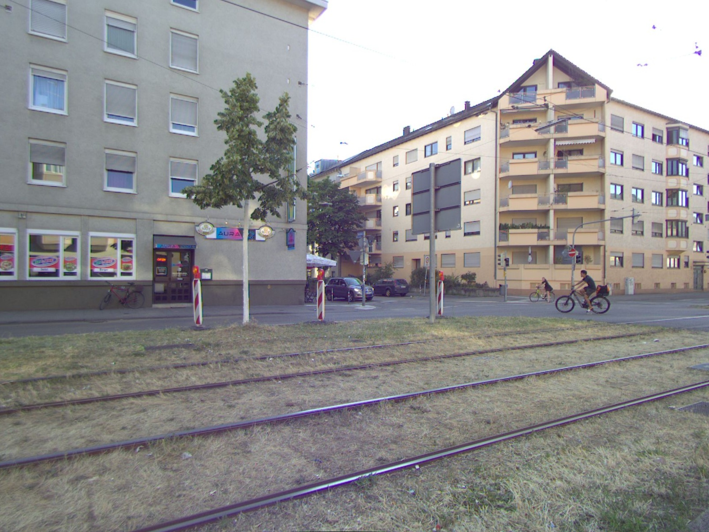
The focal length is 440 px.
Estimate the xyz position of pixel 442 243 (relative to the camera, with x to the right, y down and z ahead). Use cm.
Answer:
(862, -216, 4353)

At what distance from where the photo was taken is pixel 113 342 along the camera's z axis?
765 cm

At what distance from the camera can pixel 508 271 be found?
36.9 meters

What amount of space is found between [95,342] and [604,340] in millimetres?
10023

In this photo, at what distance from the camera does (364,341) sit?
8571 mm

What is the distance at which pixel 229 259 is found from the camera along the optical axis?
66.2ft

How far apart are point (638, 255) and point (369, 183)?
95.1 ft

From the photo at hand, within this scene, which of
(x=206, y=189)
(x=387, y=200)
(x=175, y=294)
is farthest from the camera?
(x=387, y=200)

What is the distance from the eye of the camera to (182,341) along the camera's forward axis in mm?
8025

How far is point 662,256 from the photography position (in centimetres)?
4185

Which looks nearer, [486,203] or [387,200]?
[486,203]

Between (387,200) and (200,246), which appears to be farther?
(387,200)

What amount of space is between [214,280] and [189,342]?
12.4m

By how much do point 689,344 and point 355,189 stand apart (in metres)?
48.7

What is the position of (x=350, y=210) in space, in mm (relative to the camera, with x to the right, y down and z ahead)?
(-546, -6162, 50599)

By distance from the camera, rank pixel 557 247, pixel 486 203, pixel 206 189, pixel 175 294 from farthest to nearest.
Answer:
pixel 486 203 > pixel 557 247 > pixel 175 294 > pixel 206 189

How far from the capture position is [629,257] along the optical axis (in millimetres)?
39178

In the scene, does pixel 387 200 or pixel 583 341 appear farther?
pixel 387 200

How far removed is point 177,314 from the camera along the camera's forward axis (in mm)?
15491

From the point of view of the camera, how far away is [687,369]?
6.61 metres

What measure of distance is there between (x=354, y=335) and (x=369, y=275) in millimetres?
38447

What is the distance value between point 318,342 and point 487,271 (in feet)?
107

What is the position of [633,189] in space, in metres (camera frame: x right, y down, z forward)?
(24.75, -6.52, 39.59)
